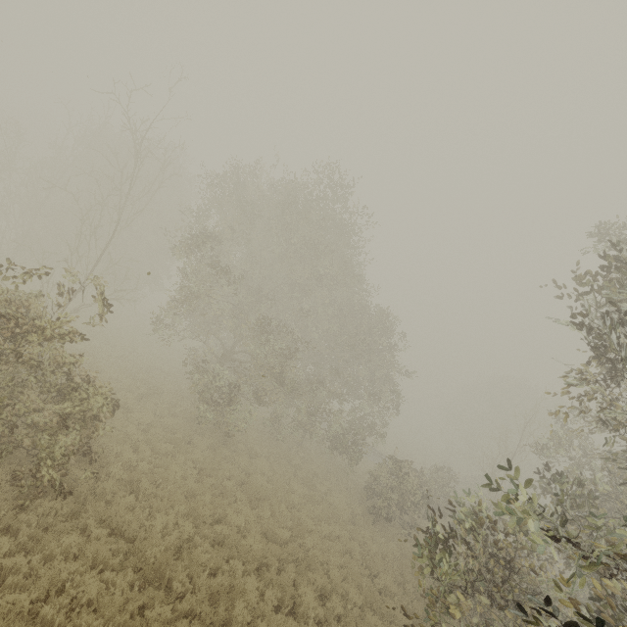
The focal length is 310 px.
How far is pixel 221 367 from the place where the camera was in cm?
1828

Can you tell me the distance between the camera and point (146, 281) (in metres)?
32.2

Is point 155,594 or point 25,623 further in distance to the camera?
point 155,594

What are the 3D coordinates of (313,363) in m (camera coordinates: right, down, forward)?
(-0.03, 3.37, 20.94)

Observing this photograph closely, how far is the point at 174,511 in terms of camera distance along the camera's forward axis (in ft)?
32.4

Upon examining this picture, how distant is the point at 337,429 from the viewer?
20.1 meters

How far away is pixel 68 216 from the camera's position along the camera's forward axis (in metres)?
25.4

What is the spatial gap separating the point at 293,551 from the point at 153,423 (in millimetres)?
8024

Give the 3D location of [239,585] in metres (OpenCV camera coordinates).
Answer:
(-1.92, 7.05, 8.12)

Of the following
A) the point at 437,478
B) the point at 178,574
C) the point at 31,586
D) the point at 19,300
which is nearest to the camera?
the point at 31,586

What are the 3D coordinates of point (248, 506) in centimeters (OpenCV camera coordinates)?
(-252, 749, 1214)

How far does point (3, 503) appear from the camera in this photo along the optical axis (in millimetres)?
7203

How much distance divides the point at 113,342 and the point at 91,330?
4.90 feet

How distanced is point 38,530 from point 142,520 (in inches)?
96.2

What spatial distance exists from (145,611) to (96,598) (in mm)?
1080

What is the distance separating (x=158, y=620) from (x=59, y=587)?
2.17 metres

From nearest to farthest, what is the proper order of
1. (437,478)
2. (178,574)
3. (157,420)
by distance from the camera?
(178,574)
(157,420)
(437,478)

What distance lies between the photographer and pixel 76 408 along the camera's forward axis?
8.14m

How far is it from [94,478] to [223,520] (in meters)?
4.30

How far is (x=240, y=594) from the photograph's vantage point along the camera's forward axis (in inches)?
312

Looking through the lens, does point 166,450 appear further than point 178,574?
Yes

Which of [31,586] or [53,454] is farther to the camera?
[53,454]

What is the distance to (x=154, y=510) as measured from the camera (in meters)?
9.38
